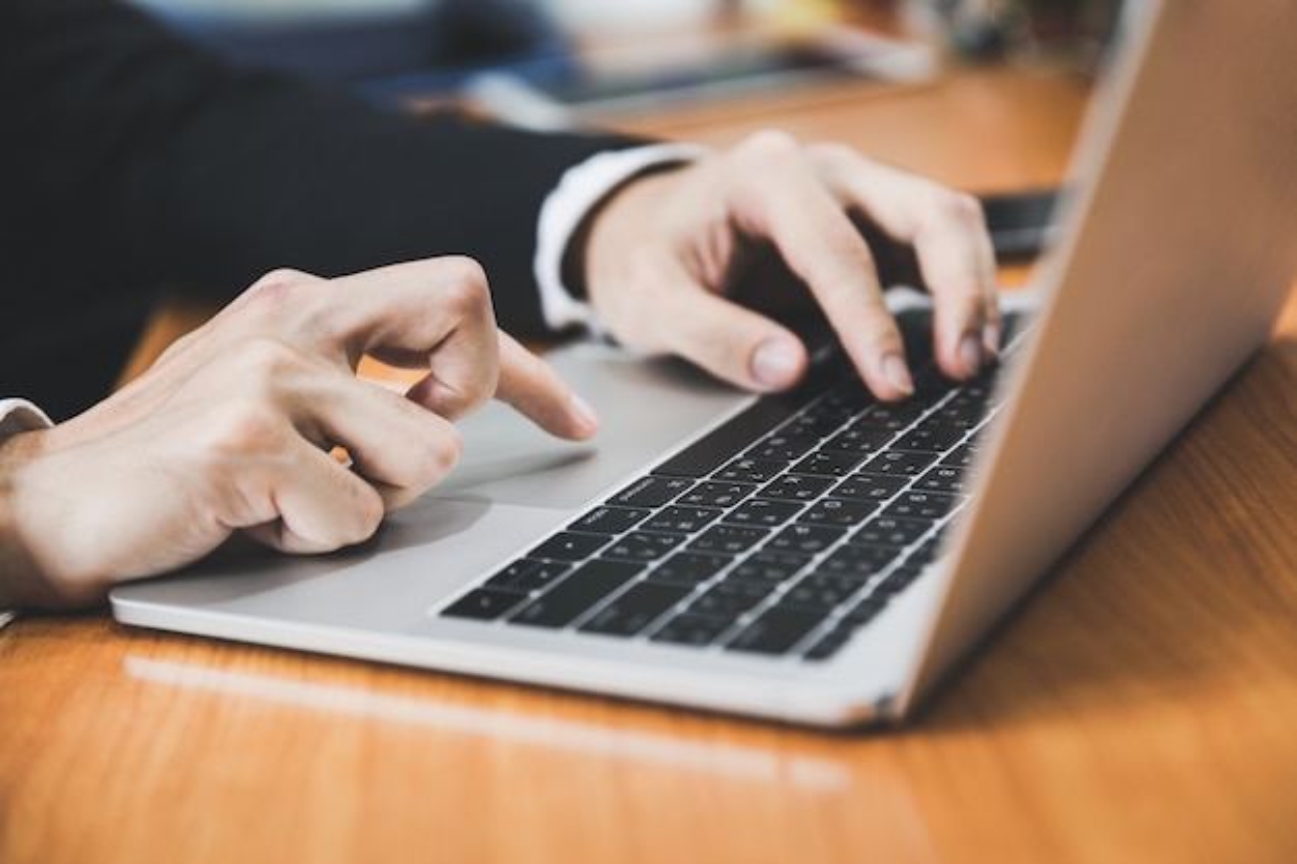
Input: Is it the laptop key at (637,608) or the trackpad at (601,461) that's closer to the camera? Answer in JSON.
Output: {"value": "laptop key"}
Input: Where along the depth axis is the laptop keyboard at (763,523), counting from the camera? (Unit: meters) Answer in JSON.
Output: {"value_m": 0.685}
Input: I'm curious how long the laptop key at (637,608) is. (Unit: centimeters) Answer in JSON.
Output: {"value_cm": 3.3}
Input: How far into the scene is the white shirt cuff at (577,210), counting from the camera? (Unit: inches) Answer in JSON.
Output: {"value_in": 38.1}
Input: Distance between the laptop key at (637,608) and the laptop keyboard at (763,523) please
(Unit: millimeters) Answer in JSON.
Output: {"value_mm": 67}
